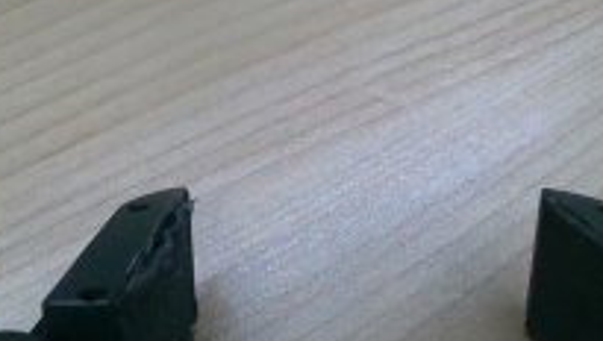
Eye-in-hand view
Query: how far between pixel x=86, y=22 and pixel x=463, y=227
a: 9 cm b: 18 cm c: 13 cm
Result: a: 9 cm
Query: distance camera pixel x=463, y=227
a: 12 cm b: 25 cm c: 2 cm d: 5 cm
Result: a: 12 cm
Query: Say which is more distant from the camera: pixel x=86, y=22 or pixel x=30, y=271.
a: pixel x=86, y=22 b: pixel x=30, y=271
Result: a: pixel x=86, y=22
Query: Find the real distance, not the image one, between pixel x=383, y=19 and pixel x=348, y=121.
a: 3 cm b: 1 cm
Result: a: 3 cm
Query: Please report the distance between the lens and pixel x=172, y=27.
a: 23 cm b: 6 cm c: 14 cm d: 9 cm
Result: c: 14 cm
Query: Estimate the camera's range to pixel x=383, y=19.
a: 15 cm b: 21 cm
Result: a: 15 cm
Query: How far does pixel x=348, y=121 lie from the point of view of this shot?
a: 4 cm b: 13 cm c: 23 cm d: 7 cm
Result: b: 13 cm
